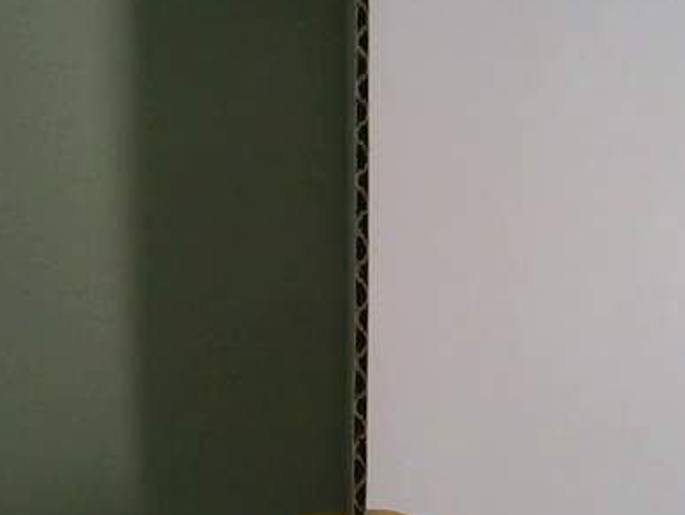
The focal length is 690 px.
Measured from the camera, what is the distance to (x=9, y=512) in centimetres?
10.9

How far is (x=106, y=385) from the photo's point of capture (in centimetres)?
10.8

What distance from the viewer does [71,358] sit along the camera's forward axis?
4.24 inches

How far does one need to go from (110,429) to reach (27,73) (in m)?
0.057

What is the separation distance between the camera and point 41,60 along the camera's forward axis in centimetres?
10.5

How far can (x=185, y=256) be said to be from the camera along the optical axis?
10.7cm

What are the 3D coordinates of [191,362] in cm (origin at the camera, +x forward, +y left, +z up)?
(10.9, 2.4, -1.7)

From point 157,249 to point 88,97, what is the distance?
0.025 meters

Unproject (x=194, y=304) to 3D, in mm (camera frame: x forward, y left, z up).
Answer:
(108, 23, -7)

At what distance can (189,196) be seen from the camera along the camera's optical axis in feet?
0.351

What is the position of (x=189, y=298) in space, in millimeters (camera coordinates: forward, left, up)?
(108, 24, -7)

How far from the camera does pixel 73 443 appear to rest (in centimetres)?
10.9

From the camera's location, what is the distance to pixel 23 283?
107 millimetres

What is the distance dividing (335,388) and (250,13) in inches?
2.33

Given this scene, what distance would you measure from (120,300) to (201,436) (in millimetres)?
25

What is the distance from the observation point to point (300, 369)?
0.356 feet

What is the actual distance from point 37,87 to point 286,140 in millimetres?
39

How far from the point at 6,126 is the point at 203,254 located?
0.036 metres
